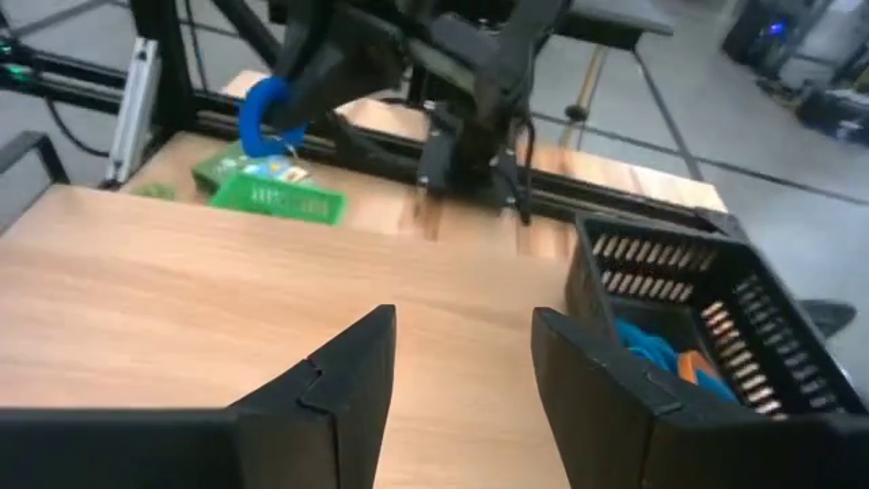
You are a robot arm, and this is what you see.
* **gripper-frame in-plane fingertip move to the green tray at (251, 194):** 19 cm to the left / 5 cm down
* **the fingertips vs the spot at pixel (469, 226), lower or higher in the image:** lower
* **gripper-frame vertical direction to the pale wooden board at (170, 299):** down
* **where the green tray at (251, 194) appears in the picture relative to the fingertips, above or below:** above
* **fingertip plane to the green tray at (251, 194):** 34 cm
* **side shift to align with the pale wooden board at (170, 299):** 14 cm to the left
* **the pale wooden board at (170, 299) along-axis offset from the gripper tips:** 10 cm
